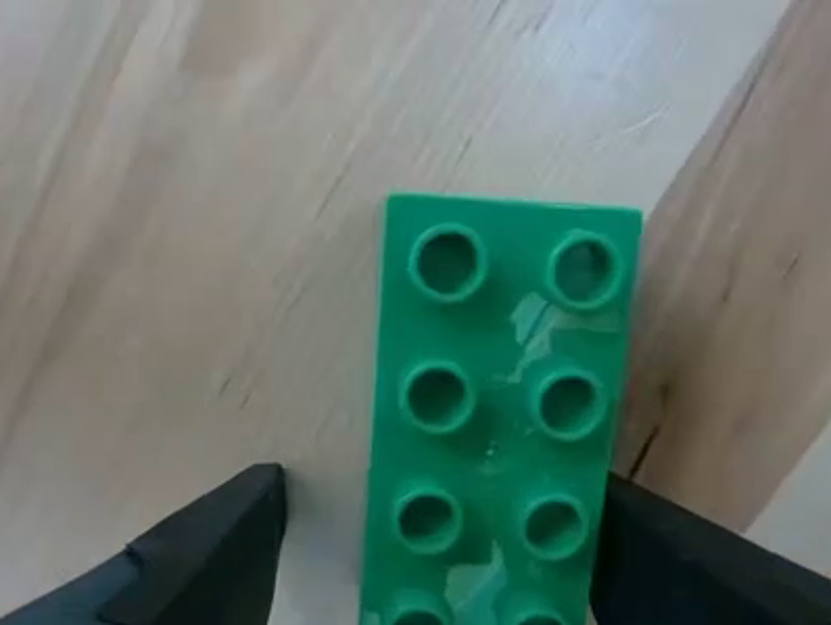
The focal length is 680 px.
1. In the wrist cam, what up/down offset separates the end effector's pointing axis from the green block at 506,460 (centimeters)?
It's 1.8 cm up.
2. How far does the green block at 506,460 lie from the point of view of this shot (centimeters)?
The camera is 8.3 cm from the green block at 506,460.
